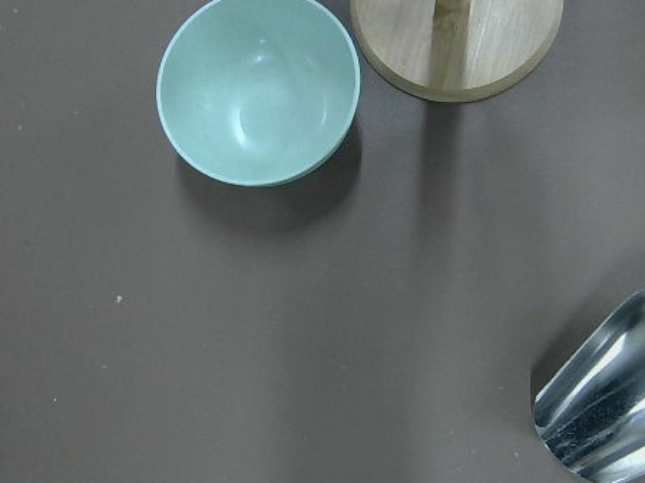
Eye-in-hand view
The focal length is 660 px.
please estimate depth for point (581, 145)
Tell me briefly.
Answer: Relative to the camera, point (581, 145) sits at a depth of 44.7 centimeters.
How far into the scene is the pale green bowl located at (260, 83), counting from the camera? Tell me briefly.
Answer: In camera coordinates, the pale green bowl located at (260, 83) has a depth of 48.3 centimeters.
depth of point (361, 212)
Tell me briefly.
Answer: From the lens, point (361, 212) is about 46.7 centimeters away.
